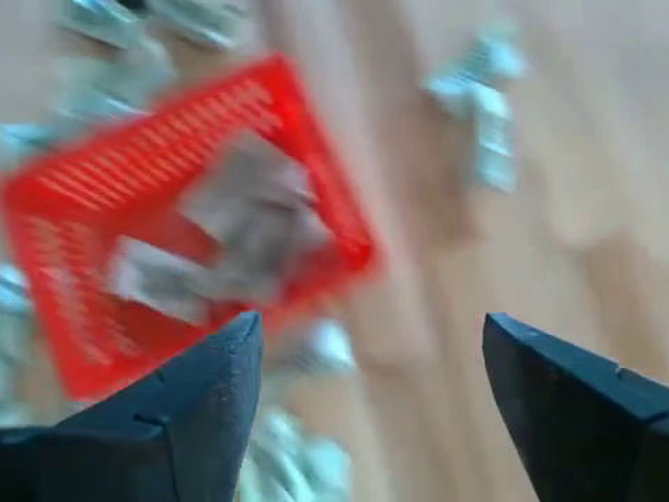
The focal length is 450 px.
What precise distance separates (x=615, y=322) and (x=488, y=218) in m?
0.09

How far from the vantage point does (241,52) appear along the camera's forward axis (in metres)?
0.27

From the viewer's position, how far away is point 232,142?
25.7 centimetres

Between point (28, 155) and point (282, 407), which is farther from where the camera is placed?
point (28, 155)

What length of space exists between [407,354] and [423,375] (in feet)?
0.04

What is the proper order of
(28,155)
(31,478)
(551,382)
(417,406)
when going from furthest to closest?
(28,155), (417,406), (551,382), (31,478)

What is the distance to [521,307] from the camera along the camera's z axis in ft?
0.81

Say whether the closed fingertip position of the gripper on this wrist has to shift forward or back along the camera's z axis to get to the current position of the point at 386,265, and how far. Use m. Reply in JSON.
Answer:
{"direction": "forward", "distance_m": 0.145}

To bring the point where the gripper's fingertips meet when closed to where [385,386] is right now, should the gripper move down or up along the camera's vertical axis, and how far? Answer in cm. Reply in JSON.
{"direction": "down", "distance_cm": 5.5}

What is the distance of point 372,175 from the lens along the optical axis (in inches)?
10.23

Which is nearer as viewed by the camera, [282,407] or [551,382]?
[551,382]

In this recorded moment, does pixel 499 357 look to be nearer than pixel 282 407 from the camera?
Yes

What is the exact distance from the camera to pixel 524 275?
24.9cm

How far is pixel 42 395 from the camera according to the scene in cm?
25.3

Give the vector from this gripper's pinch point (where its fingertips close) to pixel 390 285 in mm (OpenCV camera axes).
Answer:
(20, 0, 143)

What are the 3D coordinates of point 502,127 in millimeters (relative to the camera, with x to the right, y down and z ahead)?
(97, -71, 260)

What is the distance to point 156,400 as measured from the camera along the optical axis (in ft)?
0.21

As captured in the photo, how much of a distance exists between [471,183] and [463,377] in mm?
108

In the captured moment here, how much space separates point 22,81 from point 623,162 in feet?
1.19

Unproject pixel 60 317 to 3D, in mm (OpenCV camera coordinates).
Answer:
(-126, 31, 208)

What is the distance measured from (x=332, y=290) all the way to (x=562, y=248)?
130mm

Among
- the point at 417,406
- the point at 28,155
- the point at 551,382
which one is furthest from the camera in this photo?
the point at 28,155

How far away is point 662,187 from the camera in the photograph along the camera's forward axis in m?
0.25

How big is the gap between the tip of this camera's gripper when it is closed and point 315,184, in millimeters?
153

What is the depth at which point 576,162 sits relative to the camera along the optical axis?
0.837 feet

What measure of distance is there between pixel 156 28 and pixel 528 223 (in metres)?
0.25

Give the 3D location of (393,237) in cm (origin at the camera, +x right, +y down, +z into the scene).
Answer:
(3.4, -0.7, 25.5)
